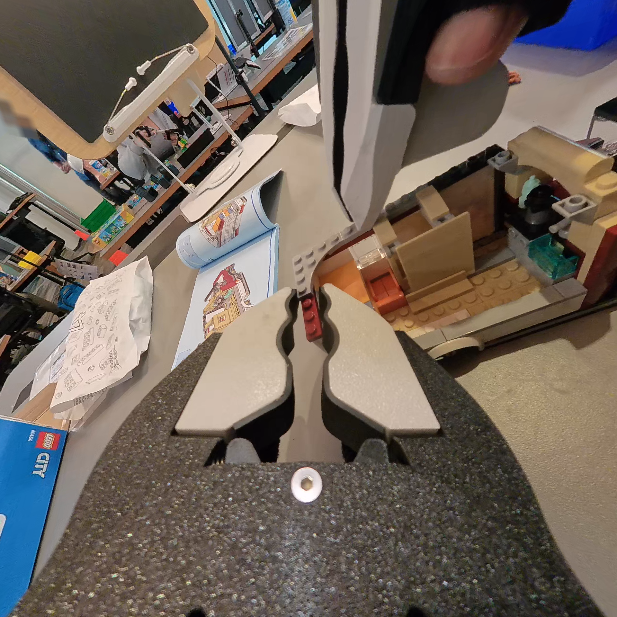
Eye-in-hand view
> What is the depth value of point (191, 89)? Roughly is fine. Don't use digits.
One hundred forty-seven centimetres
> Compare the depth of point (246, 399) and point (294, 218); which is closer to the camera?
Point (246, 399)
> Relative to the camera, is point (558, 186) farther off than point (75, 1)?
No
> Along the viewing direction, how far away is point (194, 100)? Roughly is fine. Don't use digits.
One hundred fifty-one centimetres
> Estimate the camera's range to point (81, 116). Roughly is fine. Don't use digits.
Forty-two centimetres
